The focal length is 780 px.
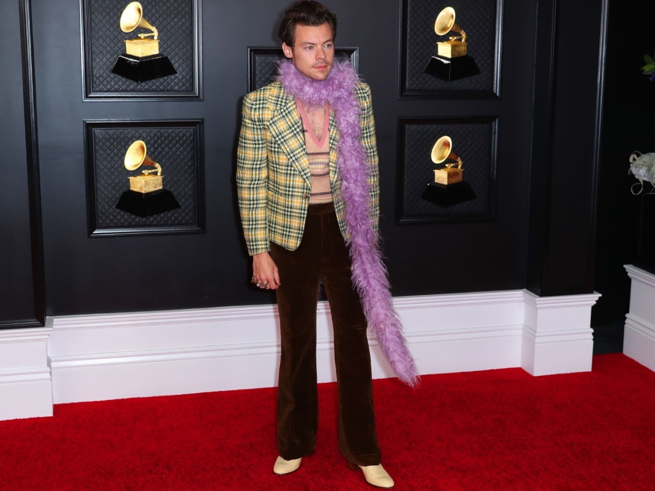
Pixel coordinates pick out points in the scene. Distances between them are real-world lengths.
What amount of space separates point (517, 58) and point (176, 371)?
207 centimetres

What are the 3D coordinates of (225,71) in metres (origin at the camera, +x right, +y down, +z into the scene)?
(-0.42, -0.72, 3.22)

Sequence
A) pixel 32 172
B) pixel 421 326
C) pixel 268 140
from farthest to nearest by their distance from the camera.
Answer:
pixel 421 326 > pixel 32 172 > pixel 268 140

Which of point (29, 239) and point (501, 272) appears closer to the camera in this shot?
point (29, 239)

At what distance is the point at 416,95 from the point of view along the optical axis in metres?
3.40

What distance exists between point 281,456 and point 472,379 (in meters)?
1.18

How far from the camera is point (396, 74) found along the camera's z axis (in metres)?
3.37

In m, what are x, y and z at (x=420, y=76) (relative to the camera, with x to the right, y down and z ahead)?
(0.41, -0.74, 3.40)

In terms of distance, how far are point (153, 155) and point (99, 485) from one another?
134 centimetres

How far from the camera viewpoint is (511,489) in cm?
263

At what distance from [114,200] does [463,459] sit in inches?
68.4

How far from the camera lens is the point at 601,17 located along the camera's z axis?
3.42 m

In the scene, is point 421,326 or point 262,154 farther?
point 421,326

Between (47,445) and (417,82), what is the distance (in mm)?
2119

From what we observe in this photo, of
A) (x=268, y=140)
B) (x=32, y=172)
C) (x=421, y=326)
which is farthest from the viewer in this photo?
(x=421, y=326)

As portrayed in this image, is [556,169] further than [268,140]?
Yes

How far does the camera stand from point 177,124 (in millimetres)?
3232

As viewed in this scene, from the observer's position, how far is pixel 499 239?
366 centimetres

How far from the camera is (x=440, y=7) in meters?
3.34

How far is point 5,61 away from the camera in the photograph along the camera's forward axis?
294cm

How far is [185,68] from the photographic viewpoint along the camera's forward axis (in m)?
3.19

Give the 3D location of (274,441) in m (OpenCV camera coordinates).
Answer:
(-0.21, 0.75, 2.99)

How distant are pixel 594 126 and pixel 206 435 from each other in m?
2.18
